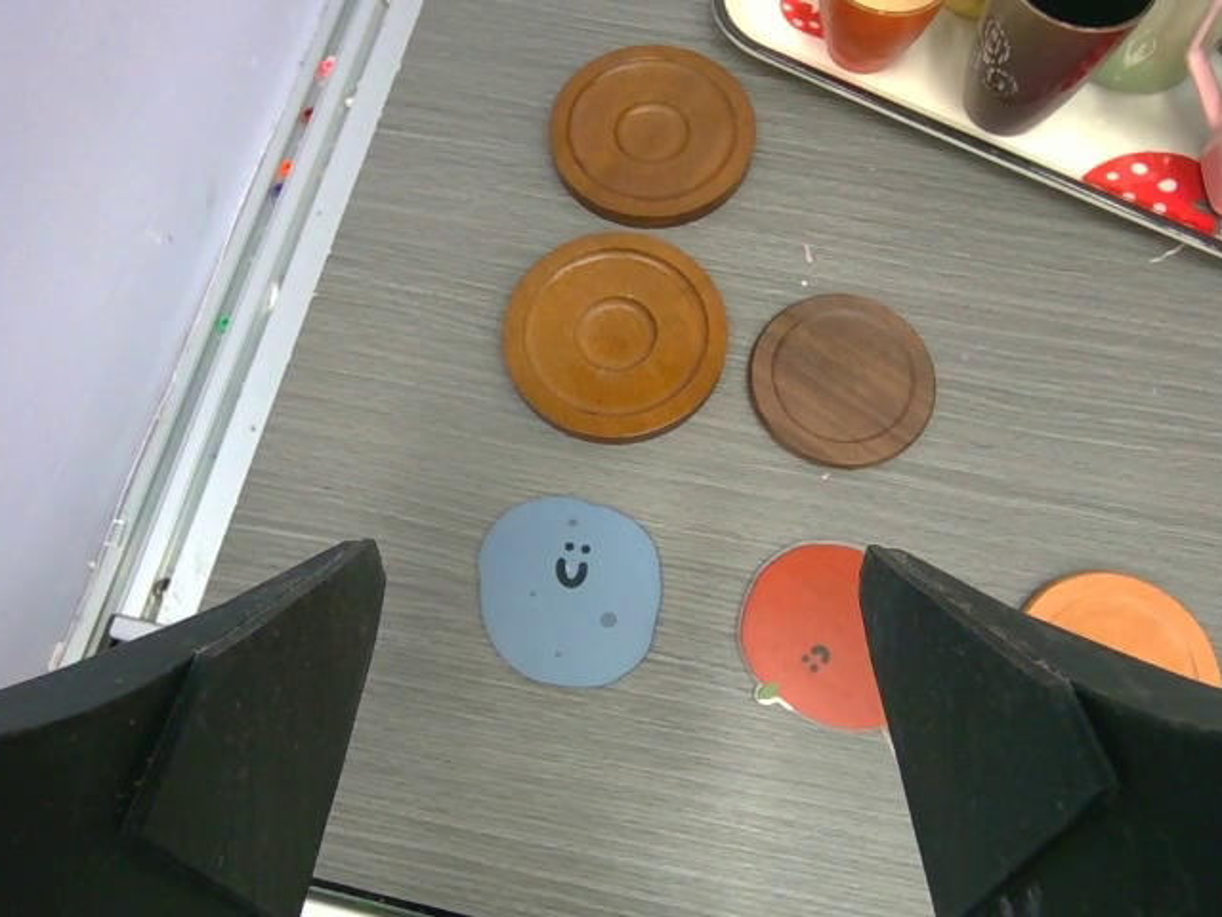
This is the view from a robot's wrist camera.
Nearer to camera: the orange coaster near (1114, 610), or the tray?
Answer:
the orange coaster
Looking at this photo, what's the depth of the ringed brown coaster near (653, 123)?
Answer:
roughly 43.8 cm
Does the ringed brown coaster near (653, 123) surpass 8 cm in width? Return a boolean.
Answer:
true
